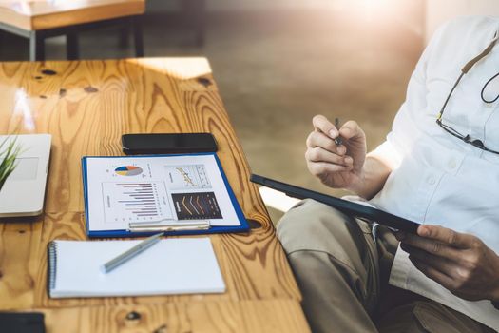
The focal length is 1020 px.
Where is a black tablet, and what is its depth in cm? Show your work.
Pixel: (339, 205)
Endpoints: (250, 178), (415, 227)
Size in the image = √((415 − 250)² + (227 − 178)²) = 172 px
Real size ≈ 24.5 cm
Depth = focal length × real size ÷ size in the image = 1020 × 24.5 ÷ 172 = 145.3 cm
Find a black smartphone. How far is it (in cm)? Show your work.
Pixel: (167, 144)
Endpoints: (122, 144), (216, 143)
Size in the image = √((216 − 122)² + (144 − 143)²) = 94 px
Real size ≈ 15.6 cm
Depth = focal length × real size ÷ size in the image = 1020 × 15.6 ÷ 94 = 169.3 cm
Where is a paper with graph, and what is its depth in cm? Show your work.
Pixel: (156, 191)
Endpoints: (87, 189), (228, 193)
Size in the image = √((228 − 87)² + (193 − 189)²) = 141 px
Real size ≈ 21.0 cm
Depth = focal length × real size ÷ size in the image = 1020 × 21.0 ÷ 141 = 151.9 cm
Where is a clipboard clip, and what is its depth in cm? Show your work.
Pixel: (169, 225)
Endpoints: (128, 227), (210, 225)
Size in the image = √((210 − 128)² + (227 − 225)²) = 82 px
Real size ≈ 11.4 cm
Depth = focal length × real size ÷ size in the image = 1020 × 11.4 ÷ 82 = 141.8 cm
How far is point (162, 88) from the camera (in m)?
2.00
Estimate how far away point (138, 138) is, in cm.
171.2
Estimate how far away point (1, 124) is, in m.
1.75
